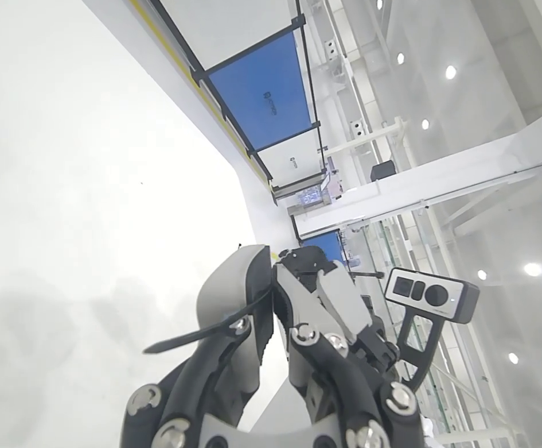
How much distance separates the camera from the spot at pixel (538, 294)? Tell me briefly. Around 2.93 m.
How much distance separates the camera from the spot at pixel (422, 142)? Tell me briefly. Around 4.16 m.
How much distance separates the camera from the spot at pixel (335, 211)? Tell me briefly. Around 3.32 m.
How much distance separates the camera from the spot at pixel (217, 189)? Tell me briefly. Around 0.55 m.
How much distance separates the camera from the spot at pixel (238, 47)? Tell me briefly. Around 1.62 m.
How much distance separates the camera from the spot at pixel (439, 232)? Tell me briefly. Around 4.06 m.
